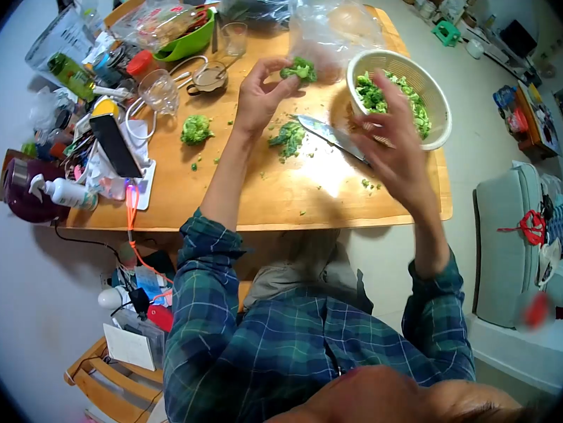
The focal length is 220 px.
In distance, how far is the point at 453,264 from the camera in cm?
27.0

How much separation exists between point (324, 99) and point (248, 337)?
0.467 meters

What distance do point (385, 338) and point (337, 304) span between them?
0.464ft

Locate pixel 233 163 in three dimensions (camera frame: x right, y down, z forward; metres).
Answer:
(-0.071, -0.069, 0.308)

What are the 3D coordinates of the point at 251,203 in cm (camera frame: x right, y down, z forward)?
(-5.6, -1.5, 39.7)

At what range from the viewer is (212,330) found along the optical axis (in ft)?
0.780

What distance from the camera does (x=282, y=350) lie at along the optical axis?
0.254 metres

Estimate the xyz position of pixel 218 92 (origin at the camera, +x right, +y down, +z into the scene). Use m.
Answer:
(-0.141, -0.259, 0.412)

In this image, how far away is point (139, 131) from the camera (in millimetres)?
374

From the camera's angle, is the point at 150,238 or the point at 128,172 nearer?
the point at 128,172

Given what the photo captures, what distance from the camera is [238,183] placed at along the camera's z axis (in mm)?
332

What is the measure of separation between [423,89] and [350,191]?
1.053 ft

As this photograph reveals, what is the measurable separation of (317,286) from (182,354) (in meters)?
0.390

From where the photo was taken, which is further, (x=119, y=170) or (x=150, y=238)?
(x=150, y=238)

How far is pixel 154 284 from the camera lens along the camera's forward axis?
24.98 inches

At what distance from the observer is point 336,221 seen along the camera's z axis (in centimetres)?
39.6

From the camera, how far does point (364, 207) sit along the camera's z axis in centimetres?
39.7

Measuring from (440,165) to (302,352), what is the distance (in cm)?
48.3

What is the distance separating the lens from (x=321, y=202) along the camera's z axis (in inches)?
15.46

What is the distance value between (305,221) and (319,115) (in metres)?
0.219
